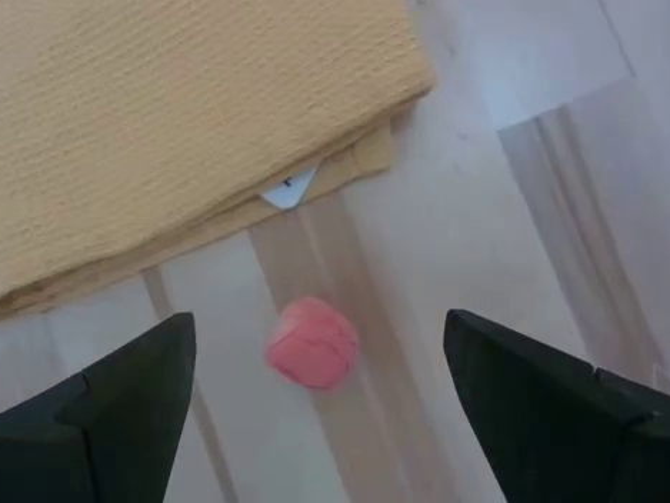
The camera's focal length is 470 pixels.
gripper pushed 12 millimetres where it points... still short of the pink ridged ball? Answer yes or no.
Yes.
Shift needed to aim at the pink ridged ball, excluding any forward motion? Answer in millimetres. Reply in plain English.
0 millimetres left and 22 millimetres down in the gripper's own frame.
